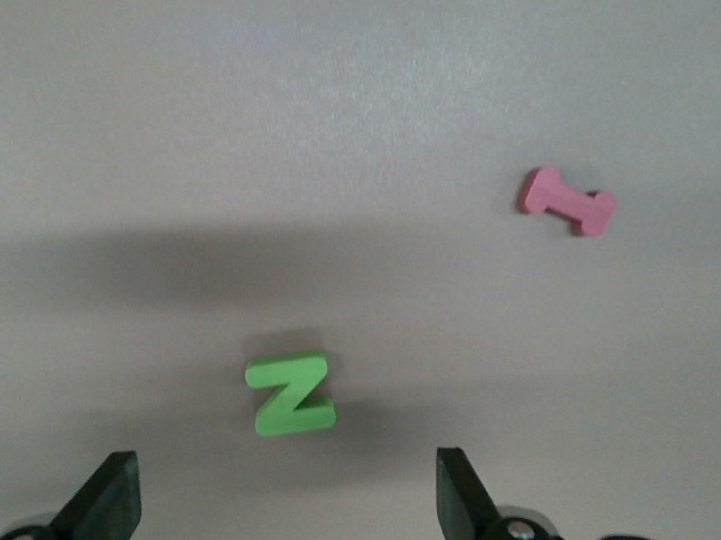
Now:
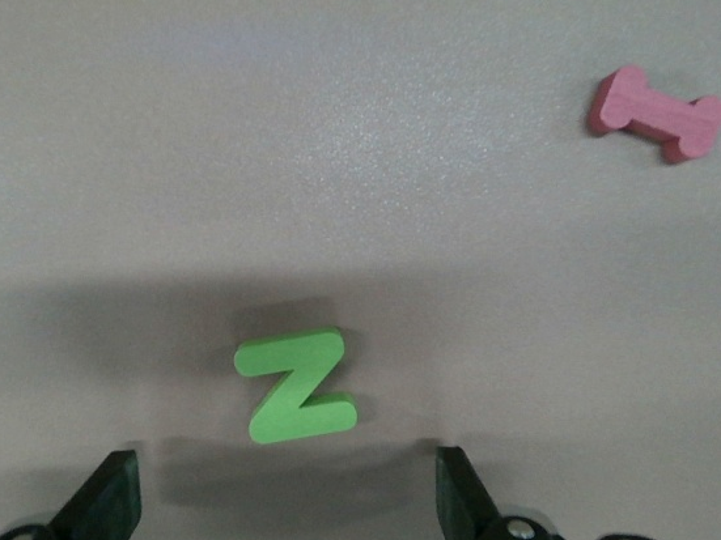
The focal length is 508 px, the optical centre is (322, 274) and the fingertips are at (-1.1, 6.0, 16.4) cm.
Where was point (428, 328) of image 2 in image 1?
[391, 353]
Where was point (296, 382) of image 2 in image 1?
[291, 392]
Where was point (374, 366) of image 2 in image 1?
[350, 382]
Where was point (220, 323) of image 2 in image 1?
[233, 344]
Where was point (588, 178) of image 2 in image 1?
[516, 243]
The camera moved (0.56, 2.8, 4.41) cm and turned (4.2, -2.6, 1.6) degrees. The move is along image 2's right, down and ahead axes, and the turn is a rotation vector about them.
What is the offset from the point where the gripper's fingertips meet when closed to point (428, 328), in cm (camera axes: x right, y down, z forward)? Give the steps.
Same point in image 1: (391, 353)
Lens distortion: small
Without the rotation = (391, 353) rotated by (-4.2, 2.6, -1.6) degrees = (419, 390)
Parallax in y = 390 - 328 = 62 px
Pixels from centre = 390 - 274 = 116 px
Depth = (focal length * move down - pixels from centre * move ahead) / parallax = (508 * 2.8 - 116 * 4.41) / 62 = (1422.4 - 511.56) / 62 = 910.84 / 62 = 14.7 cm
Right of the camera = (x - centre x) * depth / focal length = (428 - 322) * 14.7 / 508 = 3.1 cm
Down from the camera = (y - centre y) * depth / focal length = (328 - 274) * 14.7 / 508 = 1.6 cm
From the fingertips = (right, down, depth) - fingertips = (3.1, 1.6, 14.7) - (-1.1, 6.0, 16.4) = (4.2, -4.4, -1.7) cm
Would the fingertips close on that exact spot? no
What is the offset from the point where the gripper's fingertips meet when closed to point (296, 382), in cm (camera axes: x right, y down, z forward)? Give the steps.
Same point in image 1: (291, 392)
Lens distortion: small
Without the rotation = (291, 392) rotated by (-4.2, 2.6, -1.6) degrees = (318, 432)
Parallax in y = 432 - 382 = 50 px
Pixels from centre = 432 - 274 = 158 px
Depth = (focal length * move down - pixels from centre * move ahead) / parallax = (508 * 2.8 - 158 * 4.41) / 50 = (1422.4 - 696.78) / 50 = 725.62 / 50 = 14.5 cm
Right of the camera = (x - centre x) * depth / focal length = (296 - 322) * 14.5 / 508 = -0.7 cm
Down from the camera = (y - centre y) * depth / focal length = (382 - 274) * 14.5 / 508 = 3.1 cm
From the fingertips = (right, down, depth) - fingertips = (-0.7, 3.1, 14.5) - (-1.1, 6.0, 16.4) = (0.4, -2.9, -1.9) cm
Would the fingertips close on that exact spot? no
